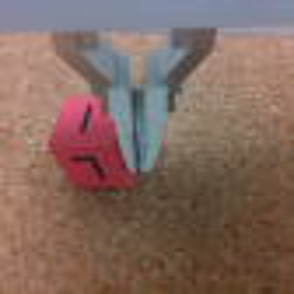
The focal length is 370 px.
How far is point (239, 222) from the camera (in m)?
0.185
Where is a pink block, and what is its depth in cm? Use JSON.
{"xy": [85, 141], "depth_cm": 16.5}
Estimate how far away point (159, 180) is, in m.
0.202
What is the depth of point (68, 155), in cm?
17.0
